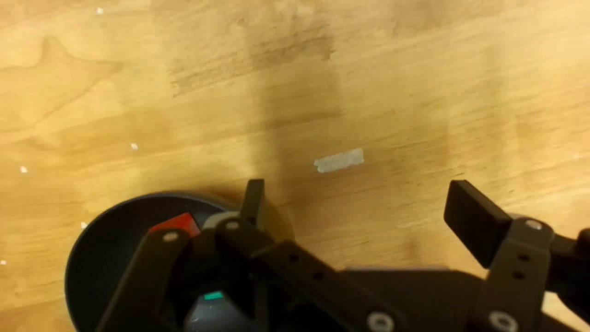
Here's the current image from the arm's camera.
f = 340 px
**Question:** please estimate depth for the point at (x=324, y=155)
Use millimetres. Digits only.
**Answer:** 285

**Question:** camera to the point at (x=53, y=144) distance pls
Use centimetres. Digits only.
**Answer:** 29.7

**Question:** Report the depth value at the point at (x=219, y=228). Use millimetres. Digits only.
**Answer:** 112

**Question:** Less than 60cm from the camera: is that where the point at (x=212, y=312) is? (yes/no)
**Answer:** Yes

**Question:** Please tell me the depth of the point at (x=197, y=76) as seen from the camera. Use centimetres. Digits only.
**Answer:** 27.7

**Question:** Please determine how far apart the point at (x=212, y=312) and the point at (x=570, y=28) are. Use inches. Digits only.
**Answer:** 14.8

